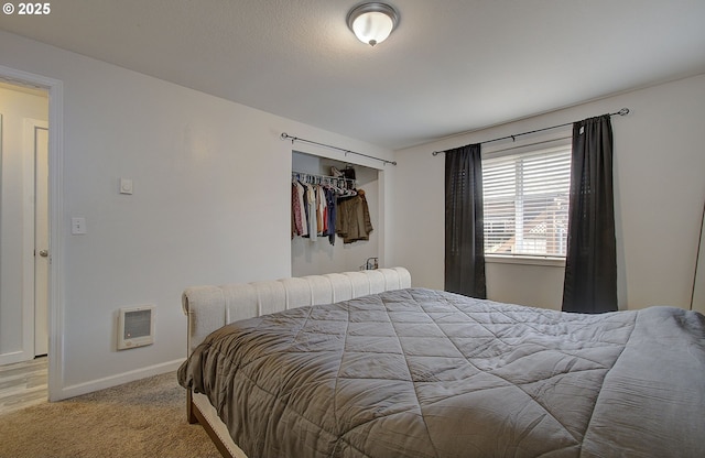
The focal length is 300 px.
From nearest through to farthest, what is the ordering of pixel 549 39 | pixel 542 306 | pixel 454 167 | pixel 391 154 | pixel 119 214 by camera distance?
pixel 549 39
pixel 119 214
pixel 542 306
pixel 454 167
pixel 391 154

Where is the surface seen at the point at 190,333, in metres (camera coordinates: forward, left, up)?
(1.44, 0.77, -0.50)

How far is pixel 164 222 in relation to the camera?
2.35m

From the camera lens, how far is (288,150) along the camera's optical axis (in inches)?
122

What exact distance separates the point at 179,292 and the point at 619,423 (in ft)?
8.66

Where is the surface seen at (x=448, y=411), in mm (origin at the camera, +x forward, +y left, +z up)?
(670, -214, -405)

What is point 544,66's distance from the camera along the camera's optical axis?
2.08 meters

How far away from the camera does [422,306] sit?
5.74 ft

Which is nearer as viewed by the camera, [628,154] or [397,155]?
[628,154]

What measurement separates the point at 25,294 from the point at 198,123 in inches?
81.2

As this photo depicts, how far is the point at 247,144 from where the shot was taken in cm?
281

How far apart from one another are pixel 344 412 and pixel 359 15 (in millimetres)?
1771

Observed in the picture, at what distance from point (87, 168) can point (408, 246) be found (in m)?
3.26

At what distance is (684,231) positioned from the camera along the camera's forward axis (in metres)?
2.22

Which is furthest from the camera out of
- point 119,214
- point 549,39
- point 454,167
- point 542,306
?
point 454,167

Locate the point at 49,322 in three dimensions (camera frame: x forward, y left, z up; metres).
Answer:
(1.88, 1.90, -0.58)

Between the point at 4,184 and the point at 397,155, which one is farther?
the point at 397,155

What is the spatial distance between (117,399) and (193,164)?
1724mm

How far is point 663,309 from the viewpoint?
1296mm

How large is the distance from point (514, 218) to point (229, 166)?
2841mm

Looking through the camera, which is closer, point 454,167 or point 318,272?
point 454,167

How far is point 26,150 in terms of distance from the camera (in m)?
2.56

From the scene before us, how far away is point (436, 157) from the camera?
3.71m
